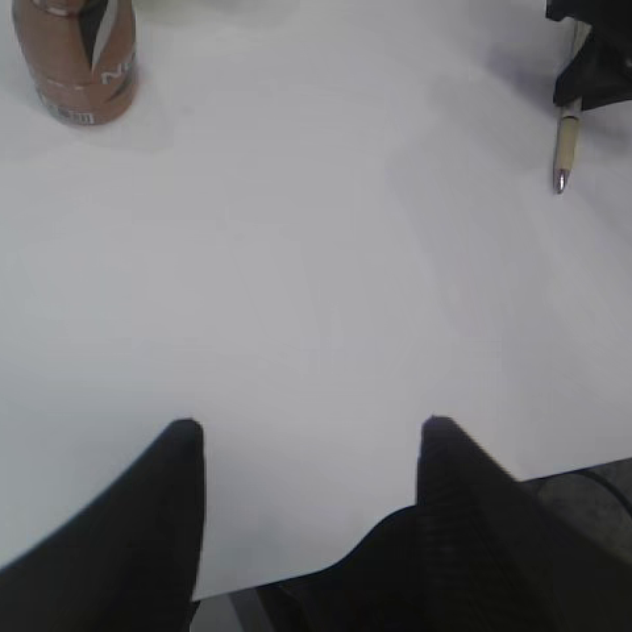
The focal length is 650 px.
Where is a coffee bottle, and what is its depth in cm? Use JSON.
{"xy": [79, 42], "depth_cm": 29.7}
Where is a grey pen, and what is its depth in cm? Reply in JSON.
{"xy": [570, 112], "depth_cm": 44.8}
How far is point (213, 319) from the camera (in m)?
0.379
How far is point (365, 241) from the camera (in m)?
0.411
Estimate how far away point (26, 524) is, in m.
0.336
